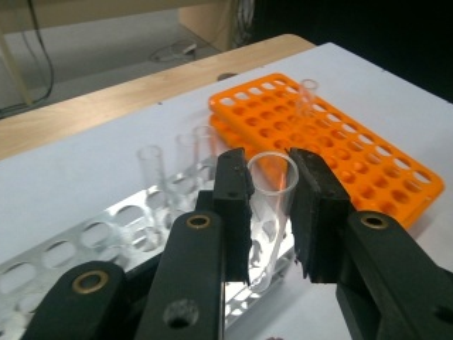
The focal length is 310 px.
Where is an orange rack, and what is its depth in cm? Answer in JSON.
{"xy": [394, 187], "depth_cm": 28.9}
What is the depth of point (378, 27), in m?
1.115
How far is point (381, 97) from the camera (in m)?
0.495
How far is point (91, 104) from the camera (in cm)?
43.9
